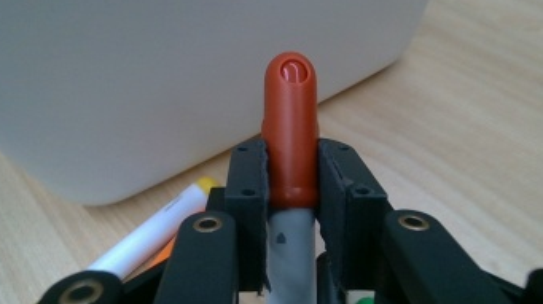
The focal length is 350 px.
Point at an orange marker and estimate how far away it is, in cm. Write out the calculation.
Location: (289, 129)
Edge pixels: (261, 130), (317, 130)
Apparent span = 317 - 261 = 56 px
True span: about 1.8 cm
Distance from the camera = focal length * true span / apparent span = 350 * 1.8 / 56 = 11.2 cm
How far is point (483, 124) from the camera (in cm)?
21.0
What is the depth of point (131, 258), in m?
0.157
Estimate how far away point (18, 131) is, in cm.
11.9
